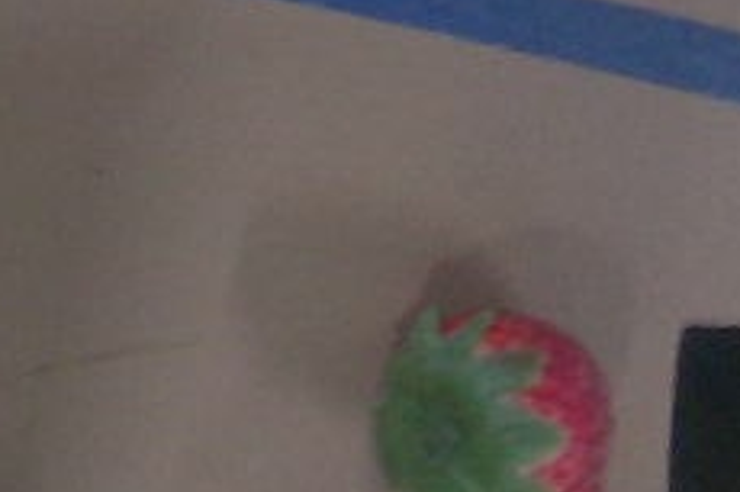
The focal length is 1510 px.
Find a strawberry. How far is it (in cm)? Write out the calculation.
Location: (490, 429)
Edge pixels: (377, 415), (608, 436)
Span in pixels = sqrt((608 - 377)^2 + (436 - 415)^2) = 232 px
Real span ≈ 3.0 cm
Depth = focal length * real span / span in pixels = 1510 * 3.0 / 232 = 19.5 cm
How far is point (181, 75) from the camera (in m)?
0.203
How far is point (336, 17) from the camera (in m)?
0.203
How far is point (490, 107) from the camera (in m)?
0.208
